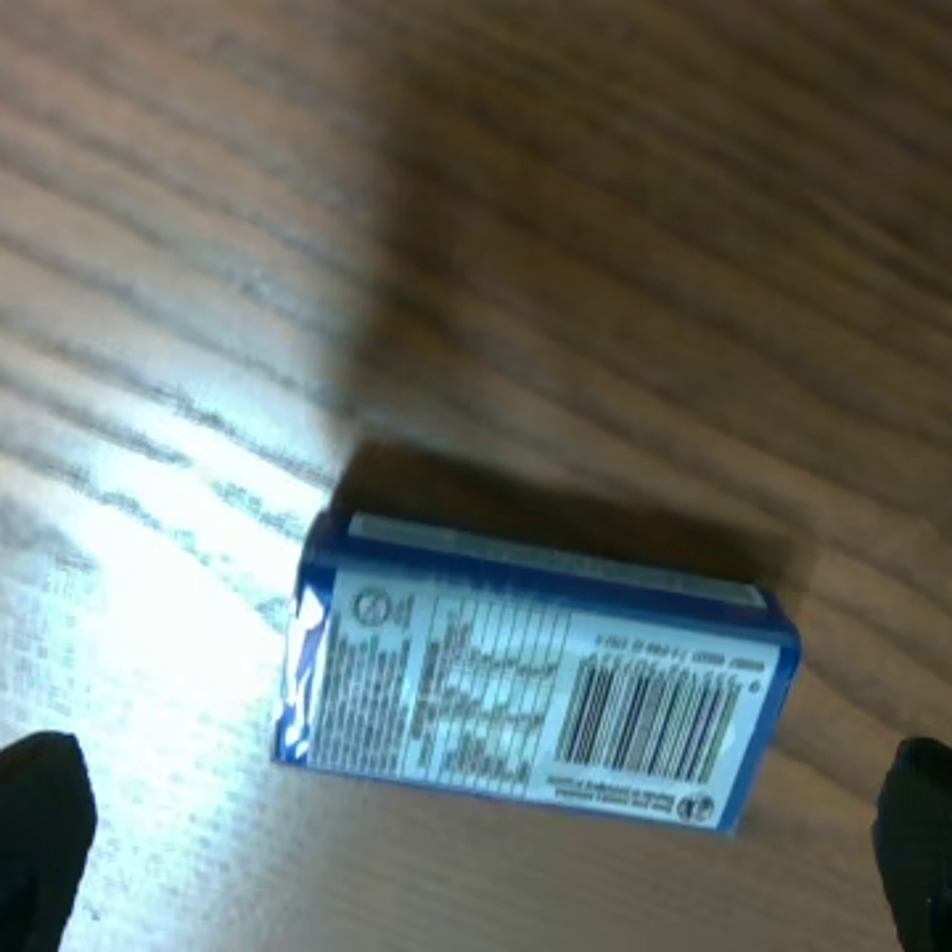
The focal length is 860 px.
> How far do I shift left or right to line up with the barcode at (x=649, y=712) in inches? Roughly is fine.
Roughly 1 inch right.
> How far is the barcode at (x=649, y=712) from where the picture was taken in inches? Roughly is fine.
The camera is 5 inches from the barcode at (x=649, y=712).
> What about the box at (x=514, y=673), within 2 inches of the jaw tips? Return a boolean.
True
